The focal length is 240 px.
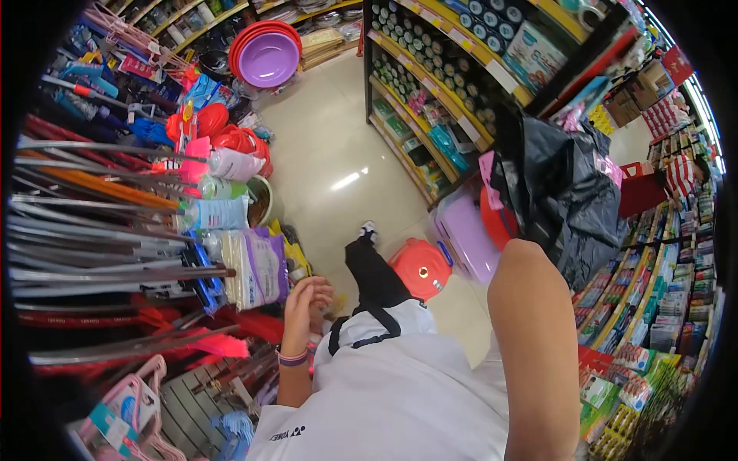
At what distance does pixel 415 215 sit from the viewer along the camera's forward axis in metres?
1.621

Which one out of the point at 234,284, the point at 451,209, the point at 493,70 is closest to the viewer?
the point at 493,70

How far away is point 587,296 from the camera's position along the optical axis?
4.229ft

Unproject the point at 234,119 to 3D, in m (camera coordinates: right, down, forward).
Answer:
(-1.040, -0.881, 1.442)

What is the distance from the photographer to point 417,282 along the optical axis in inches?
46.15

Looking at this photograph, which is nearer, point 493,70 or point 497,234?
point 493,70

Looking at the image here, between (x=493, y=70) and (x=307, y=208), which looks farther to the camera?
(x=307, y=208)

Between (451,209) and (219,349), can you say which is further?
(451,209)

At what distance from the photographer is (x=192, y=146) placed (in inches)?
33.05

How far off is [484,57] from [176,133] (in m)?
1.255

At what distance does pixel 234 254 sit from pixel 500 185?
3.040 feet

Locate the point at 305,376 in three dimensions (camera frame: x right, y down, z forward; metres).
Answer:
(-0.126, 0.278, 0.385)

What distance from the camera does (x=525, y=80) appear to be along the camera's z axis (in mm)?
373

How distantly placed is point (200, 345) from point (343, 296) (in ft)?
3.224

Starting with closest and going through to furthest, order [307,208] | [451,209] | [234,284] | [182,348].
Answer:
[182,348]
[234,284]
[451,209]
[307,208]

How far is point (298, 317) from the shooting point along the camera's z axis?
378mm

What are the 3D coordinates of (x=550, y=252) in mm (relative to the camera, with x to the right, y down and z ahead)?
(435, 46, 446)

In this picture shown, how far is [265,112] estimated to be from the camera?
5.793 feet

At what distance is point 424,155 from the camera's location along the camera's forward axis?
4.341 ft

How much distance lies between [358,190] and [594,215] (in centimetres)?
142.0

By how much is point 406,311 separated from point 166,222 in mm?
1131

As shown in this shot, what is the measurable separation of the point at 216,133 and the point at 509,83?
4.664 feet

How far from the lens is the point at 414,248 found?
1.156 m
